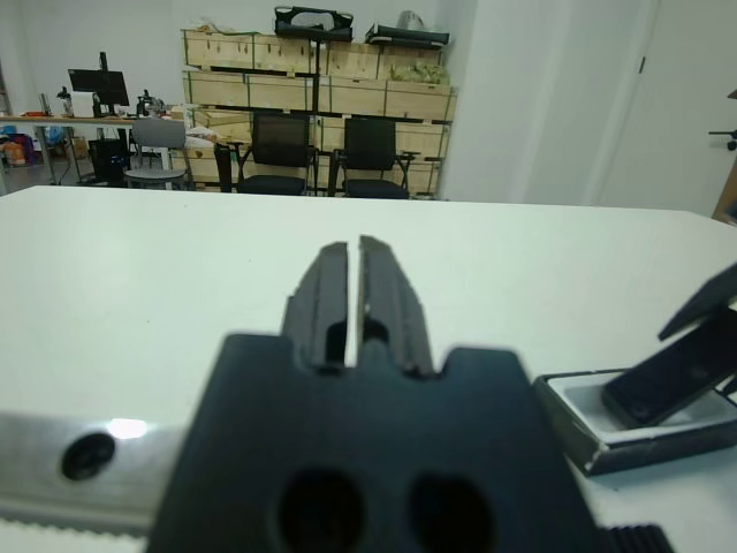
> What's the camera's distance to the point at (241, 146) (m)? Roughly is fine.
2.8
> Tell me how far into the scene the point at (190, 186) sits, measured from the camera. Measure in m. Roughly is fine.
2.7
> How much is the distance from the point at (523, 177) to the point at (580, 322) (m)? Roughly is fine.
3.1
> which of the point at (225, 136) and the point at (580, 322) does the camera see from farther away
point at (225, 136)
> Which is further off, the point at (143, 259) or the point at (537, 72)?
point at (537, 72)
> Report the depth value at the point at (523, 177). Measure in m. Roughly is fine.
2.9
